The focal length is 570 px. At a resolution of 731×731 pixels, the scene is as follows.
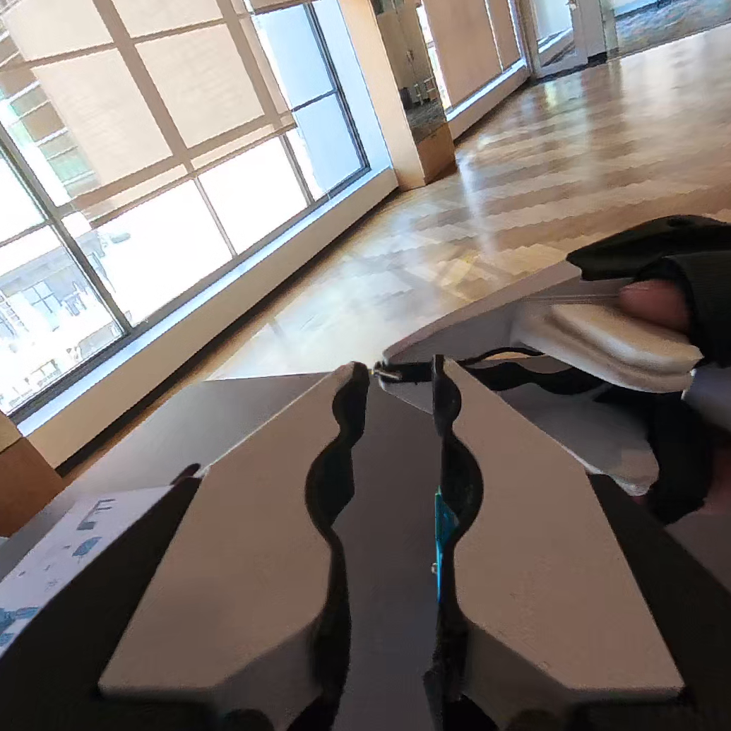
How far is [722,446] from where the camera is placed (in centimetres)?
16.5

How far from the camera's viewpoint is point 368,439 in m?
0.480

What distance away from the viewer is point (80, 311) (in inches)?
151.30

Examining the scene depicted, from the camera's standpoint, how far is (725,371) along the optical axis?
6.26 inches

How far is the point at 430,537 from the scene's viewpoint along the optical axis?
1.152 ft

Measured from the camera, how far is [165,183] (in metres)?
4.422
